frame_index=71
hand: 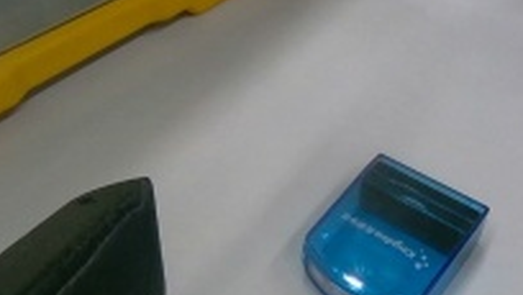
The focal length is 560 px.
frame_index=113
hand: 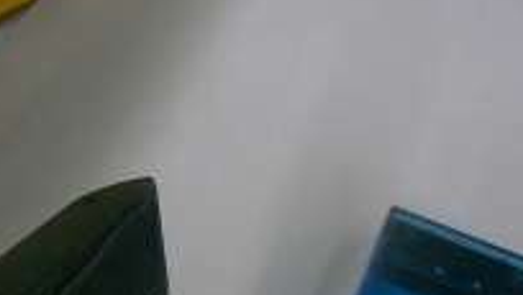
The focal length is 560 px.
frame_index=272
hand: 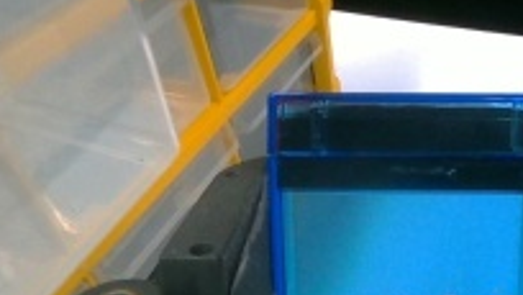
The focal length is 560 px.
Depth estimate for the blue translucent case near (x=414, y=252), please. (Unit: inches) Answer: 3.3 inches
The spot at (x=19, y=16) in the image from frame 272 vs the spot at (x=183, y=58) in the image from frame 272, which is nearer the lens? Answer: The spot at (x=19, y=16) in the image from frame 272
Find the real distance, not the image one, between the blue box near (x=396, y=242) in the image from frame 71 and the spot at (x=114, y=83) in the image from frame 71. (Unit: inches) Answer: 6.8 inches
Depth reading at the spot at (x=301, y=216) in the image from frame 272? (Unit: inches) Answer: 3.4 inches
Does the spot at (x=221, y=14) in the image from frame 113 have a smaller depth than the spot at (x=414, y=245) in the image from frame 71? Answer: No
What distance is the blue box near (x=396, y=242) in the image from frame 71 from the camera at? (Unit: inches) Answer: 7.6 inches
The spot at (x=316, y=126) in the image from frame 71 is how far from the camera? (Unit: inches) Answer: 10.6 inches
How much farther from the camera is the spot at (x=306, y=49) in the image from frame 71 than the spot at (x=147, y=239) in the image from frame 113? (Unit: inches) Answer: 9.1 inches
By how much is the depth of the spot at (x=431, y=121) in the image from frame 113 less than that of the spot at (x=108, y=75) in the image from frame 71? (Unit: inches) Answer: 4.0 inches
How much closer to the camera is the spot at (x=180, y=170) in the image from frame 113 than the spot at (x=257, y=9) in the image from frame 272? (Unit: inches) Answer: 6.0 inches
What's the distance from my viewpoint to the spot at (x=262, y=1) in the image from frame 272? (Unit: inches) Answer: 13.9 inches
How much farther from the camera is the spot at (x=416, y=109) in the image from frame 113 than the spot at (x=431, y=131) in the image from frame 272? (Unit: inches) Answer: 4.9 inches
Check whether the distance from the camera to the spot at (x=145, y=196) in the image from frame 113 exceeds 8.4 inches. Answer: No
